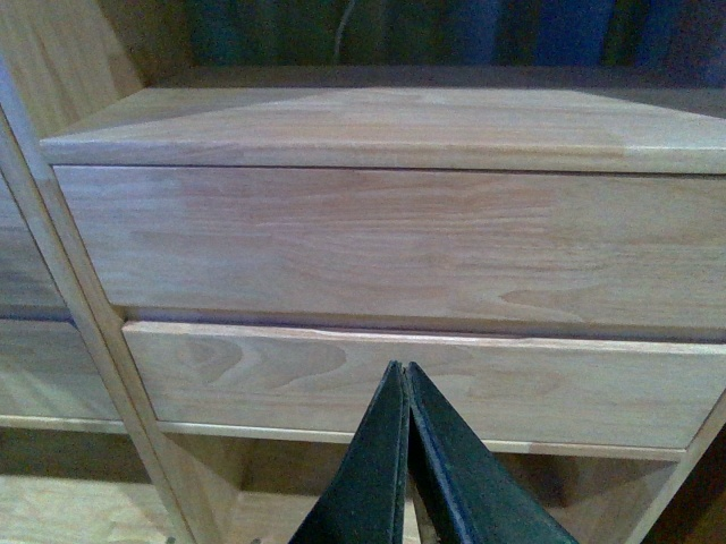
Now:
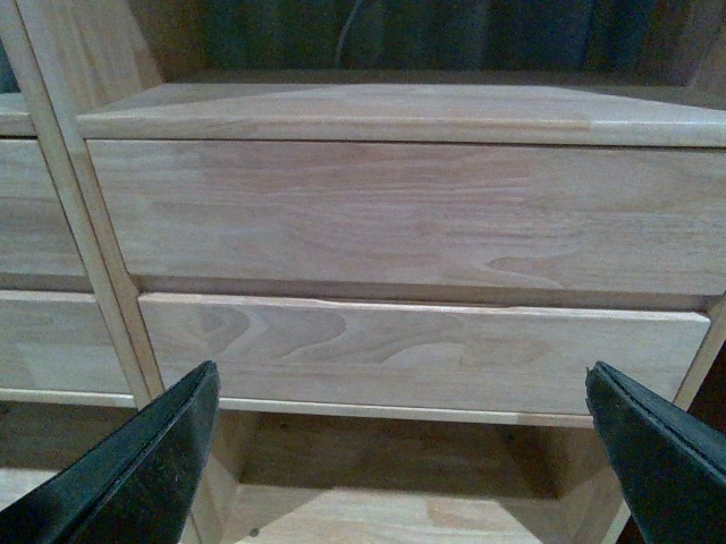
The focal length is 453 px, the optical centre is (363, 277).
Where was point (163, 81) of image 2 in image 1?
[143, 85]
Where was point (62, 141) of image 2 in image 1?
[26, 167]
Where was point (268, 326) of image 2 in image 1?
[262, 357]
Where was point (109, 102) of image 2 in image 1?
[79, 118]
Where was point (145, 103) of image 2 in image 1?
[120, 119]
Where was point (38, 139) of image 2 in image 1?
[0, 167]
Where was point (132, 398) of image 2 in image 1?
[122, 424]
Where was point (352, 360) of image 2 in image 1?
[353, 391]
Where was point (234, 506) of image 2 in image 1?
[235, 515]
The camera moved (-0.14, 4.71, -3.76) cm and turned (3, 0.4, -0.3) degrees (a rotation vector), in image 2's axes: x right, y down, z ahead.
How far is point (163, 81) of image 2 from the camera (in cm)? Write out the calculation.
Match in image 1: (143, 85)
Lens distortion: small
Without the rotation = (143, 85) rotated by (-3, -0.4, 0.3) degrees = (145, 111)
Disparity in y = 111 - 81 = 30 px
Pixels from centre = 111 - 277 = -166 px
Depth = (focal length × move down - pixels from centre × move ahead) / disparity = (453 × 4.71 - (-166) × (-3.76)) / 30 = (2133.63 - 624.16) / 30 = 1509.47 / 30 = 50.3 cm
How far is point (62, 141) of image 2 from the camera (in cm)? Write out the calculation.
Match in image 1: (26, 167)
Lens distortion: small
Without the rotation = (26, 167) rotated by (-3, -0.4, 0.3) degrees = (25, 190)
Disparity in y = 190 - 141 = 49 px
Pixels from centre = 190 - 277 = -87 px
Depth = (focal length × move down - pixels from centre × move ahead) / disparity = (453 × 4.71 - (-87) × (-3.76)) / 49 = (2133.63 - 327.12) / 49 = 1806.51 / 49 = 36.9 cm
